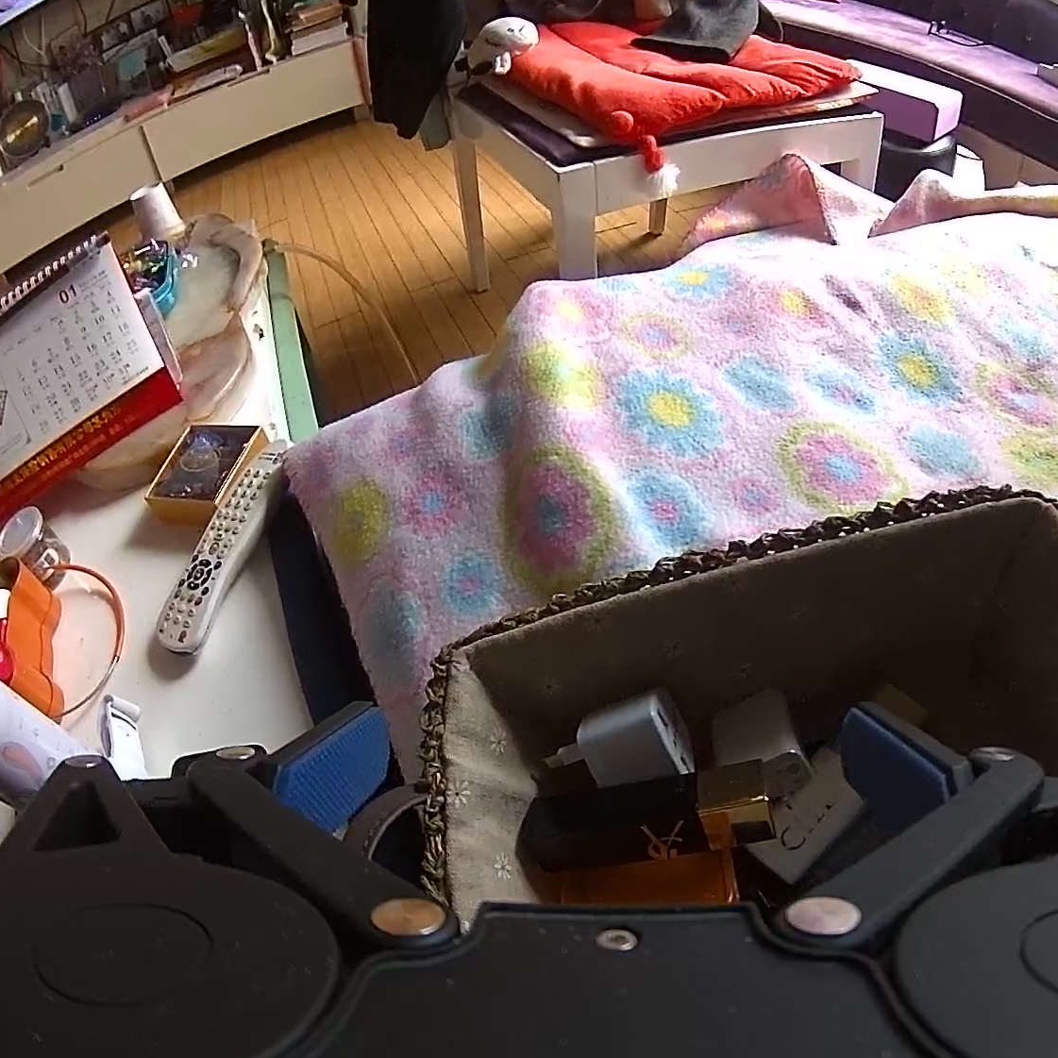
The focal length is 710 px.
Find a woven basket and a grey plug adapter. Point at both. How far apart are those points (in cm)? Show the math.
Woven basket: pixel (802, 611), depth: about 24.1 cm
Grey plug adapter: pixel (637, 738), depth: about 22.7 cm
Gap across the image: about 7.1 cm
Depth gap = 24.1 - 22.7 = 1.4 cm
Total distance = sqrt(gap across the image^2 + depth gap^2) = sqrt(7.1^2 + 1.4^2) = 7.2 cm
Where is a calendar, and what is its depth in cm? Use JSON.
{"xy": [47, 365], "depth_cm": 44.3}
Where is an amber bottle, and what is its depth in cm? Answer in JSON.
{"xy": [642, 880], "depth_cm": 21.8}
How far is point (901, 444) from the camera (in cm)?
40.4
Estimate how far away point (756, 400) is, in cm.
41.8
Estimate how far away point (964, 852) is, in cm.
6.9
